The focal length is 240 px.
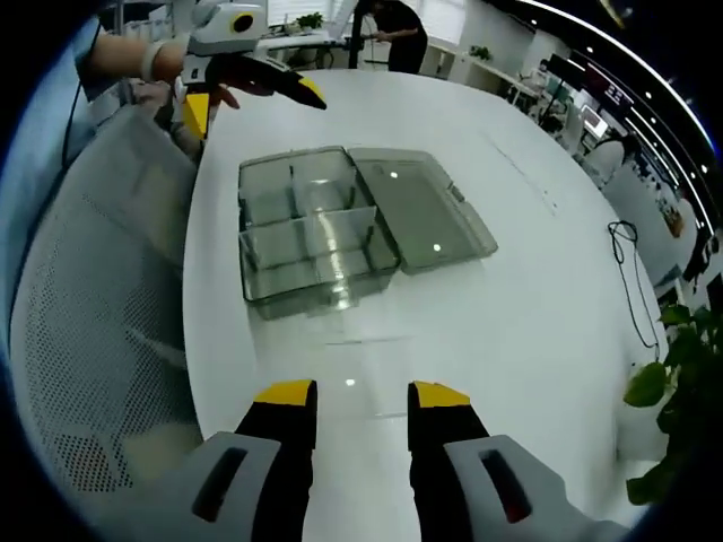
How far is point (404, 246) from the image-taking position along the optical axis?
0.205m

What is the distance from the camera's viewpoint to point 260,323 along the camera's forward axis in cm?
18.4

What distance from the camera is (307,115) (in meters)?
0.361

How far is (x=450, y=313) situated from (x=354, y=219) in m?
0.121

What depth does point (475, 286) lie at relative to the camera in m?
0.228

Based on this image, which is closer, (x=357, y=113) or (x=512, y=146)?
(x=357, y=113)

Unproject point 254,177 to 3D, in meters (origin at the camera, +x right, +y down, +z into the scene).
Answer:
(-0.115, -0.105, 0.223)

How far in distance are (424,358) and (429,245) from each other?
0.329ft

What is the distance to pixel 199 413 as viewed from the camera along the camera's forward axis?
0.138m

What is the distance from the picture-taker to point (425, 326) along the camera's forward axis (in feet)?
0.661

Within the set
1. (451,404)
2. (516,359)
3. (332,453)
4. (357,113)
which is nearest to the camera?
(451,404)

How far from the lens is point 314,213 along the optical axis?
244 mm

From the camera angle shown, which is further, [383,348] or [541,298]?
[541,298]

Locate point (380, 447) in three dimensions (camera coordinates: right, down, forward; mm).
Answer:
(13, 131, 149)

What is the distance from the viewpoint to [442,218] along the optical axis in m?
0.233

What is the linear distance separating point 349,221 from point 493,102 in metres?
0.966

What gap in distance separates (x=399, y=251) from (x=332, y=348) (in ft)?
0.302
